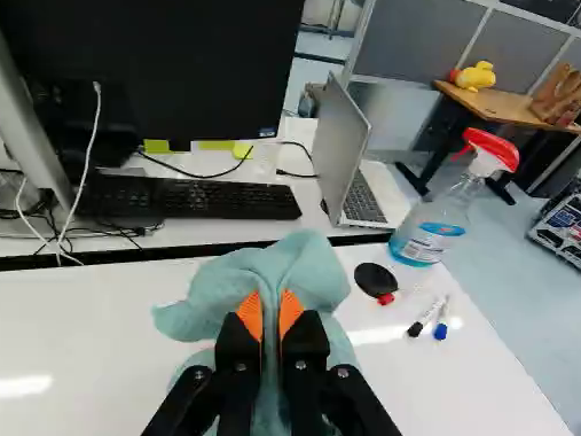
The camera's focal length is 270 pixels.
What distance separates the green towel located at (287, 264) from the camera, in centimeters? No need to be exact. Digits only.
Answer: 19
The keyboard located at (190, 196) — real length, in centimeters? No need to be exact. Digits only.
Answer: 43
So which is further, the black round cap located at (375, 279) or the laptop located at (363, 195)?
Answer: laptop
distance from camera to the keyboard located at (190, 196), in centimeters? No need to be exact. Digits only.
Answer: 57
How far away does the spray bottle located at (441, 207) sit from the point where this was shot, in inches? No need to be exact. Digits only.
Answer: 19
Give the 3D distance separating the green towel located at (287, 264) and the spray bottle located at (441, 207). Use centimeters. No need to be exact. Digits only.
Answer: 43
